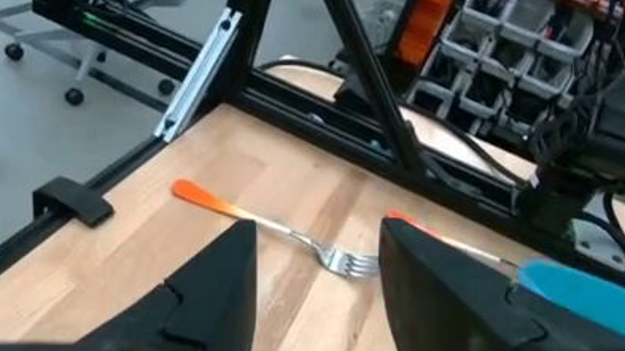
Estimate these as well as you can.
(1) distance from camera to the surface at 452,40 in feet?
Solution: 6.8
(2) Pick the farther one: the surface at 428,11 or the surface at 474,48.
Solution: surface at 428,11
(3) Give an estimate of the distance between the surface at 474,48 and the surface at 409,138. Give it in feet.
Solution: 5.5
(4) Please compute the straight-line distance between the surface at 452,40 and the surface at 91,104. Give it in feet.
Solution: 4.7
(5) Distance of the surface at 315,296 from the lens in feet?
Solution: 1.3
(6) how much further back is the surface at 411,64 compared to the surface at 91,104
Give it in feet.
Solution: 1.9
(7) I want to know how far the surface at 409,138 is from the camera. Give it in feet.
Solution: 1.7
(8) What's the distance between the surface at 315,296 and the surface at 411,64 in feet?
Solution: 7.1
